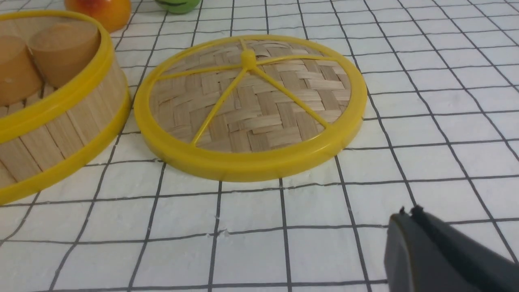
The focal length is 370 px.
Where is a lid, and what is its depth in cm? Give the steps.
Pixel: (251, 109)
Endpoints: (134, 112), (366, 104)
Size in pixels = √((366 - 134)² + (112 - 104)²) = 232 px
Physical size ≈ 21.2 cm
Depth = focal length × physical size / size in pixels = 370 × 21.2 / 232 = 33.8 cm
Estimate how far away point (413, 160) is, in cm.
29.8
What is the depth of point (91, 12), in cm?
47.0
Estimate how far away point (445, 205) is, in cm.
26.5
